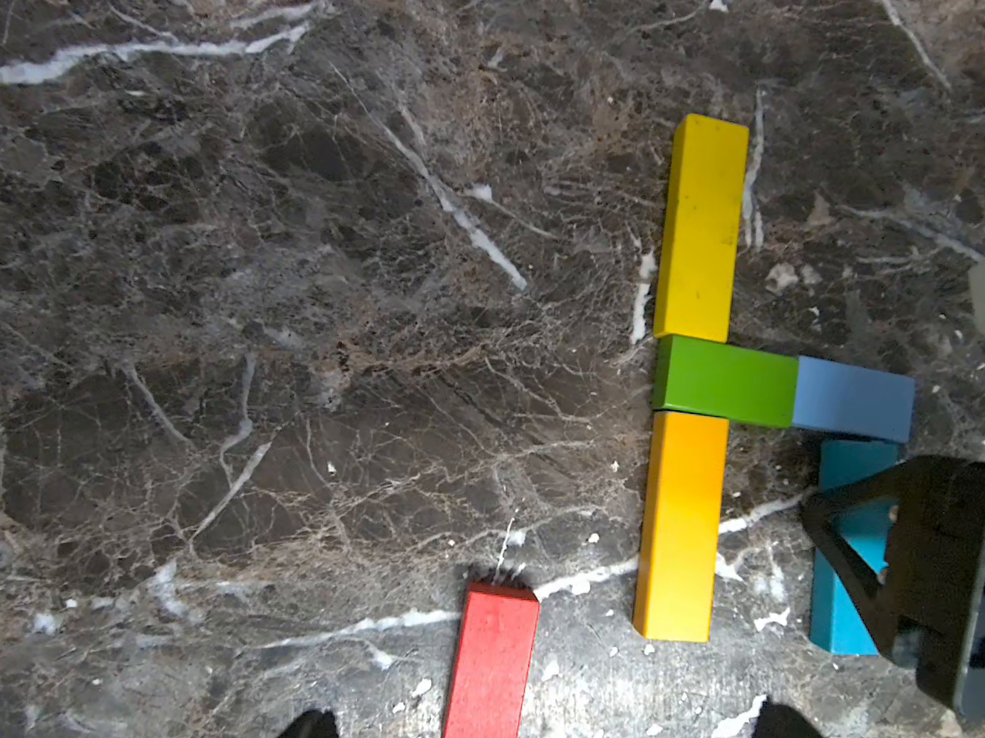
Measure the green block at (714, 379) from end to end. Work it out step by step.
Physical size ≈ 6.3 cm
Endpoints: (656, 370), (795, 392)
Size in the image = √((795 - 656)² + (392 - 370)²) = 141 px
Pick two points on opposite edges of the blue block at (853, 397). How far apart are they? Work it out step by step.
Physical size ≈ 2.9 cm
Endpoints: (849, 434), (857, 367)
Size in the image = √((857 - 849)² + (434 - 367)²) = 67 px
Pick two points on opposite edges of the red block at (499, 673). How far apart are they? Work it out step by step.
Physical size ≈ 2.9 cm
Endpoints: (455, 666), (526, 678)
Size in the image = √((526 - 455)² + (678 - 666)²) = 72 px
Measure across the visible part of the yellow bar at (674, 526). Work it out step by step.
Physical size ≈ 3.2 cm
Endpoints: (644, 523), (717, 531)
Size in the image = √((717 - 644)² + (531 - 523)²) = 73 px
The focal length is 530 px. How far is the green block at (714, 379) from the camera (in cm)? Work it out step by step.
Distance = focal length × physical size / size in the image = 530 × 6.3 / 141 = 23.7 cm
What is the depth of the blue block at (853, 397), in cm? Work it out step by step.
Distance = focal length × physical size / size in the image = 530 × 2.9 / 67 = 22.9 cm
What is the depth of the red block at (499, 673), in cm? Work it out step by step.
Distance = focal length × physical size / size in the image = 530 × 2.9 / 72 = 21.3 cm
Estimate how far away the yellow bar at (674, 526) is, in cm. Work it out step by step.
Distance = focal length × physical size / size in the image = 530 × 3.2 / 73 = 23.2 cm
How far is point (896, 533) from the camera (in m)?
0.166
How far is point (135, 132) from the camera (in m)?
0.208
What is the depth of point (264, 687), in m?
0.213
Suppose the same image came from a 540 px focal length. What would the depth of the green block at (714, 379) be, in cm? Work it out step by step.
Distance = focal length × physical size / size in the image = 540 × 6.3 / 141 = 24.1 cm
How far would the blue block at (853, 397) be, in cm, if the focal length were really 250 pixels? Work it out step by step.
Distance = focal length × physical size / size in the image = 250 × 2.9 / 67 = 10.8 cm
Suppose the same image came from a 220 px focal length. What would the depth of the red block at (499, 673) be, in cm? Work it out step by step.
Distance = focal length × physical size / size in the image = 220 × 2.9 / 72 = 8.9 cm
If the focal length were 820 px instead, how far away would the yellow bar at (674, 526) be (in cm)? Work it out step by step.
Distance = focal length × physical size / size in the image = 820 × 3.2 / 73 = 35.9 cm
